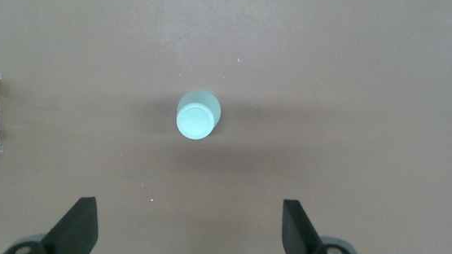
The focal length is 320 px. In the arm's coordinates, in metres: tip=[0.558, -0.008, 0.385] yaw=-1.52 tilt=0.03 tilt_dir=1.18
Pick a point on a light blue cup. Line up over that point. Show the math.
Light blue cup: at (198, 107)
Where the gripper would land: (210, 111)
Offset right in the image ≈ -0.018 m
Offset up in the image ≈ 0.005 m
Image right, in the arm's axes = (cos(yaw), sin(yaw)) = (cos(-1.52), sin(-1.52)) = (0.051, -0.999)
Image up, in the arm's axes = (-sin(yaw), cos(yaw)) = (0.999, 0.051)
Move = offset right × image right + offset up × image up = -0.018 × (0.051, -0.999) + 0.005 × (0.999, 0.051) = (0.004, 0.018) m
Target = tip + move = (0.558, -0.008) + (0.004, 0.018) = (0.562, 0.010) m
Distance to move = √(0.004² + 0.018²) = 0.018 m
Already lined up (within 0.02 m)? 0.018 < 0.02, so yes
